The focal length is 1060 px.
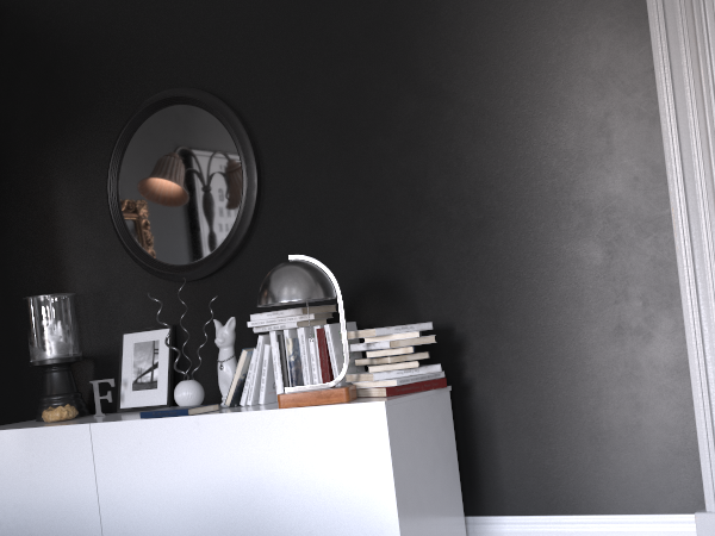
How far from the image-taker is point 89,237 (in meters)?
5.42

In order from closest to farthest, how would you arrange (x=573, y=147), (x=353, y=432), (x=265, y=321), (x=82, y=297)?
(x=353, y=432), (x=573, y=147), (x=265, y=321), (x=82, y=297)

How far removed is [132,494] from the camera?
174 inches

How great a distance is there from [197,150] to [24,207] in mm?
1221

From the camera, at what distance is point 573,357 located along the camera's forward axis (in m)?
4.14

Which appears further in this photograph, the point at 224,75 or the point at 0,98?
the point at 0,98

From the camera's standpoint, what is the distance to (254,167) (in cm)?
486

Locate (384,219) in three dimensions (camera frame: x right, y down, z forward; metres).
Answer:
(0.11, -0.21, 4.56)

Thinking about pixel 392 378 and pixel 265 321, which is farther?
pixel 265 321

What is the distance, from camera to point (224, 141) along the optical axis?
4.95 m

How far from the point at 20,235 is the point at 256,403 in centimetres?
194

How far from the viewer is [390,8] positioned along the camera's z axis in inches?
179

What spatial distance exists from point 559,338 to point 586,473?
54 centimetres

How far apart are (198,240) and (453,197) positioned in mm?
1323

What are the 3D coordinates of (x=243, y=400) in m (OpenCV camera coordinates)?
(-0.49, 0.57, 4.53)

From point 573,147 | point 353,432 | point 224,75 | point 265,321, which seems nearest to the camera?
point 353,432

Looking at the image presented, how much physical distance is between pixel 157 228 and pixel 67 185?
2.21 feet

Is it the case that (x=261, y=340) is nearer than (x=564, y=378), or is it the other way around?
(x=564, y=378)

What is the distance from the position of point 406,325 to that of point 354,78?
116cm

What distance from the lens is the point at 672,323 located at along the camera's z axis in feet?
13.0

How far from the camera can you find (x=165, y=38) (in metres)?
5.16

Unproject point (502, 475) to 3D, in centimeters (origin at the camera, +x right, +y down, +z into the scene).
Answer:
(59, 85, 429)

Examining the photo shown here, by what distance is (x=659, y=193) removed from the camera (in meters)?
3.98
